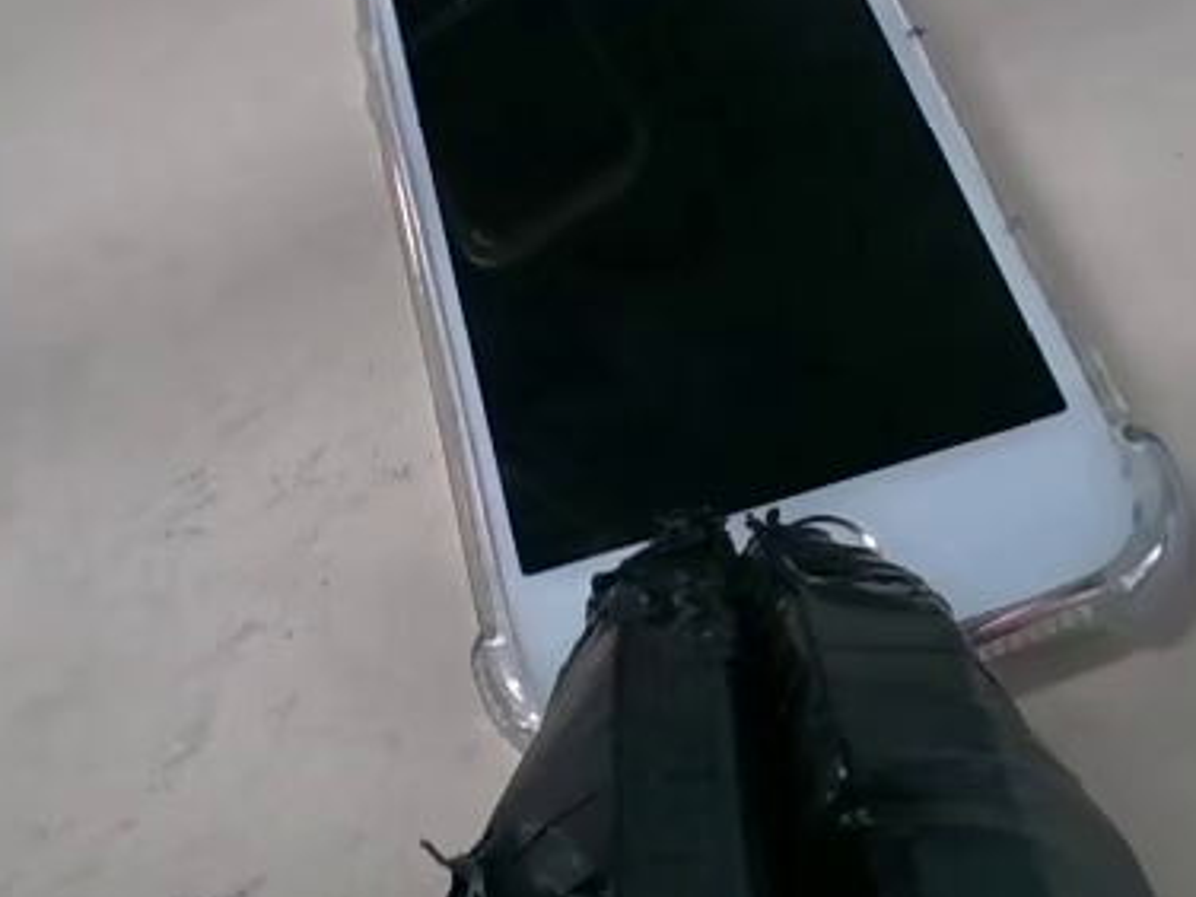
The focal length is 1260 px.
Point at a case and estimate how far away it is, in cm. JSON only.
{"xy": [1137, 602], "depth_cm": 10.1}
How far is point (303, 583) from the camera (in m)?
0.119
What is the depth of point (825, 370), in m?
0.112
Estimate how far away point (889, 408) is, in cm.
10.9
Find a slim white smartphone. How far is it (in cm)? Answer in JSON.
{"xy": [726, 278], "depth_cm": 11.8}
